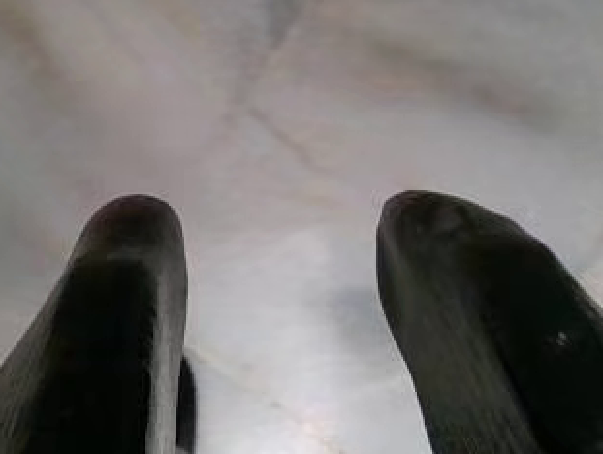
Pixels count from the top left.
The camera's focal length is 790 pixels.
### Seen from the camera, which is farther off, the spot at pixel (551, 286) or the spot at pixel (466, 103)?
the spot at pixel (466, 103)

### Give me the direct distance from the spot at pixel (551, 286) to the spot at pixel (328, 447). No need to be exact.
601 mm

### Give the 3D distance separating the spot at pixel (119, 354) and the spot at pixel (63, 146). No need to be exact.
605 mm

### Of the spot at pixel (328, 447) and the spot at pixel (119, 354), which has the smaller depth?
the spot at pixel (119, 354)

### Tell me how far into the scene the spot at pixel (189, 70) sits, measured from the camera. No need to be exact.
659 mm

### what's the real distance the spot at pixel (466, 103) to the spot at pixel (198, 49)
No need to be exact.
238 mm

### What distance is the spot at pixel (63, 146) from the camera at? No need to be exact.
635 mm

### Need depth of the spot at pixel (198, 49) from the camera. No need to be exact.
662 mm

